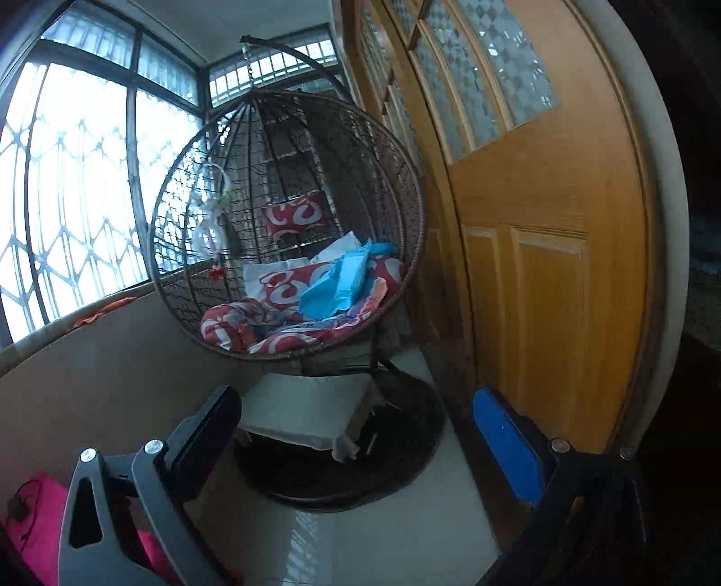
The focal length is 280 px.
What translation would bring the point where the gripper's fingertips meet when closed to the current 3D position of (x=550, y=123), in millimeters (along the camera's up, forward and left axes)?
(284, 115, -263)

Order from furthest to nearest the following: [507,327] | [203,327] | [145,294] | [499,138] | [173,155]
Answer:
[173,155] > [145,294] > [203,327] > [507,327] > [499,138]

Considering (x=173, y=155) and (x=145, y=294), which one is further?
(x=173, y=155)

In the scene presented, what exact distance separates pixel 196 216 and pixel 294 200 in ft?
1.50

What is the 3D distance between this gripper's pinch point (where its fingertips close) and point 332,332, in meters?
0.61

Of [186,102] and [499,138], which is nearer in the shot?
[499,138]

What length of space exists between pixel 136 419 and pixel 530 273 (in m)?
1.22

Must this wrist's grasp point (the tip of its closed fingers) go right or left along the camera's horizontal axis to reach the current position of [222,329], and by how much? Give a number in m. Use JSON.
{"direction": "left", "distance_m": 0.388}

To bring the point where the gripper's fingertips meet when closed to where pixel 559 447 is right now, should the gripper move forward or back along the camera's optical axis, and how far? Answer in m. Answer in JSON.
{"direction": "back", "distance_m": 0.075}

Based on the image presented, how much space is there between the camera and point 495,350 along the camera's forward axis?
696 mm

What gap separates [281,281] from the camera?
1.12m

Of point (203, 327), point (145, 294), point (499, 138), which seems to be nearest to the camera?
point (499, 138)

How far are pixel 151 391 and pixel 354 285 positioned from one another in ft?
2.86

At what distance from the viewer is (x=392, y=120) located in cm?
106.8

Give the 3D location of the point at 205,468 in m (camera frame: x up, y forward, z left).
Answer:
(-0.058, 0.076, 0.054)

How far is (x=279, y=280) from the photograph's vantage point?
1120 millimetres

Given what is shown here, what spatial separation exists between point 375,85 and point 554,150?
128.8 centimetres

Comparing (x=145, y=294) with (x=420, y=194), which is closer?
(x=420, y=194)

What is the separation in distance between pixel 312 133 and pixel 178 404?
1572mm

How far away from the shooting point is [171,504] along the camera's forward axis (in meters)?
0.04

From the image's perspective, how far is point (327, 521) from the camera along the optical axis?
1.783 ft

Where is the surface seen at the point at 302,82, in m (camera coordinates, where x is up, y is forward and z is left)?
(1.752, 1.622, 0.418)

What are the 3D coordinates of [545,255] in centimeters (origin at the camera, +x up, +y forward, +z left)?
(8.4, 37.8, -31.3)

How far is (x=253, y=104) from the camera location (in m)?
0.84

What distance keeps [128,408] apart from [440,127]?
4.445ft

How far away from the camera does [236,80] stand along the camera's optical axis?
5.063 feet

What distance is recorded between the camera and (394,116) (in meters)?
1.01
